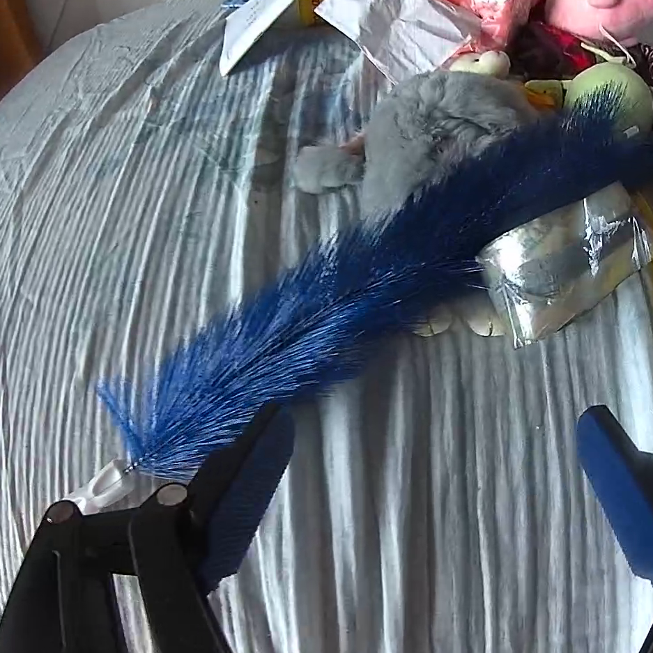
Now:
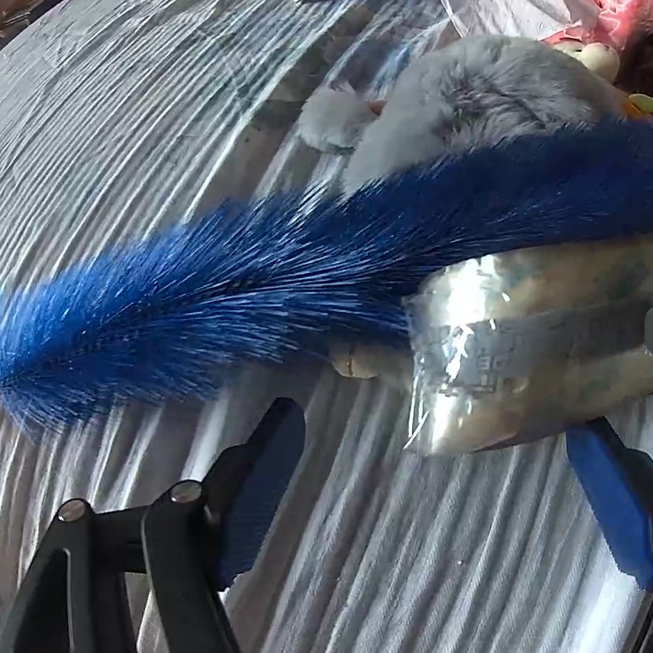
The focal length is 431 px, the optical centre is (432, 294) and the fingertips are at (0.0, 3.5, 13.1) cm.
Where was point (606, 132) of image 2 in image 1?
[539, 127]
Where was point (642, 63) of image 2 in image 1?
[522, 53]
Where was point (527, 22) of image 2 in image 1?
[431, 49]
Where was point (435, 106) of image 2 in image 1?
[420, 139]
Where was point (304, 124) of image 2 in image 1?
[299, 177]
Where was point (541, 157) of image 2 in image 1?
[507, 156]
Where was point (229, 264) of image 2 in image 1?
[337, 288]
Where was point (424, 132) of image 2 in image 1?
[421, 159]
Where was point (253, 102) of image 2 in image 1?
[240, 171]
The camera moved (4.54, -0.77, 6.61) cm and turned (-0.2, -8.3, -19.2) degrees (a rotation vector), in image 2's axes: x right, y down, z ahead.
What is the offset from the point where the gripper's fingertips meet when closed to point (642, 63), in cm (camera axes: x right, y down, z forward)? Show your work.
In image 1: (522, 53)
Lens distortion: too large to triangulate
Depth: about 23.3 cm
Right of the camera: about 14.1 cm
Down from the camera: about -15.4 cm
Offset = (right, down, depth) - fingertips = (14.1, -15.4, 23.3) - (0.0, 3.5, 13.1) = (14.1, -18.9, 10.2) cm
If I closed now, would that point be between the fingertips? no
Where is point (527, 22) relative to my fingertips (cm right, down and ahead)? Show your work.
In image 1: (431, 49)
Lens distortion: noticeable, but triangulation still works here
With the camera's turn undone = (431, 49) rotated by (0.2, 8.3, 19.2) degrees = (576, 65)
Shift in x = 576 - 527 = 49 px
Pixels from centre = 576 - 432 = 144 px
Depth = (focal length * move right - pixels from centre * move ahead) / shift = (431 * 4.54 - 144 * 6.61) / 49 = (1956.74 - 951.84) / 49 = 1004.9 / 49 = 20.5 cm
Right of the camera: about 5.5 cm
Down from the camera: about -15.4 cm
Offset = (right, down, depth) - fingertips = (5.5, -15.4, 20.5) - (0.0, 3.5, 13.1) = (5.5, -18.9, 7.4) cm
If I closed now, would that point be between the fingertips? no
